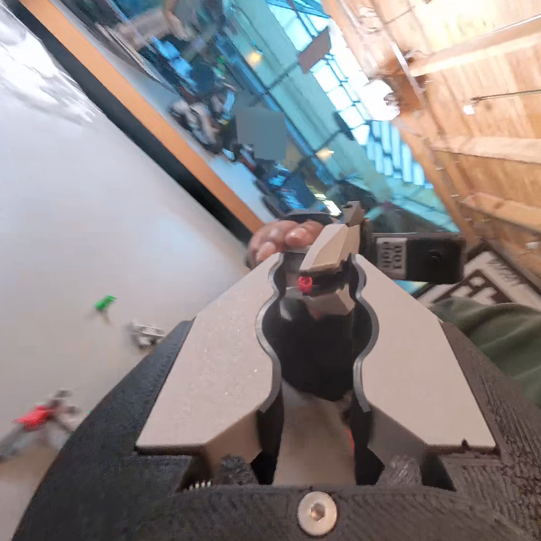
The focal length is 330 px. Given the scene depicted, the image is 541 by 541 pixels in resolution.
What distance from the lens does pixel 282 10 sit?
16.688 feet

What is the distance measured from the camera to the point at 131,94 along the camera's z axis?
602mm

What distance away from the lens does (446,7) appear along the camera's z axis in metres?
3.45

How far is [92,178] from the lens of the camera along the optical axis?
38.6 centimetres

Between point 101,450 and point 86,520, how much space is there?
1.2 cm

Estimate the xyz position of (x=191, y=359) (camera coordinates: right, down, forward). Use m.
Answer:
(-0.019, 0.023, 0.085)

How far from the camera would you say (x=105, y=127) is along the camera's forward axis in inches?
21.97

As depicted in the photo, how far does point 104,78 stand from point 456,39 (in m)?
4.47

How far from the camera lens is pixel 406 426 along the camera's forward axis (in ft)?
0.20

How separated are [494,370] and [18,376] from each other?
7.59 inches

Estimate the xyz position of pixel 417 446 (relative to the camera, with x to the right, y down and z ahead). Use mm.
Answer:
(29, 34, 58)

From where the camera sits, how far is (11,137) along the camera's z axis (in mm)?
322

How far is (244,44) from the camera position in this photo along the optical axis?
17.196ft

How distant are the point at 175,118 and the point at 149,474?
81.3 cm

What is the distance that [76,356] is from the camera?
7.77 inches

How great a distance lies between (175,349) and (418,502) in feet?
0.21

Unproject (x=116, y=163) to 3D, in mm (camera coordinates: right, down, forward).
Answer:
(-194, -137, 478)
